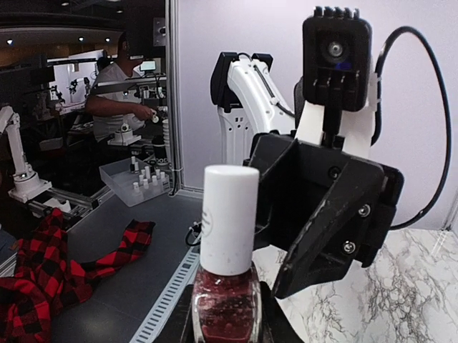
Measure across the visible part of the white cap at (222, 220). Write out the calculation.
True size ≈ 1.4 cm
Opposite edges: (202, 219), (254, 222)
Size in pixels = √((254 − 202)² + (222 − 219)²) = 52 px
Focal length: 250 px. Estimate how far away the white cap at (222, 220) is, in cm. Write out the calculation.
Depth = focal length × true size ÷ size in pixels = 250 × 1.4 ÷ 52 = 6.7 cm
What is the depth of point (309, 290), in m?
0.458
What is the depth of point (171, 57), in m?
0.716
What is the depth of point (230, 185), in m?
0.063
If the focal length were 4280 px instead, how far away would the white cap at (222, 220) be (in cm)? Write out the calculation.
Depth = focal length × true size ÷ size in pixels = 4280 × 1.4 ÷ 52 = 115.2 cm
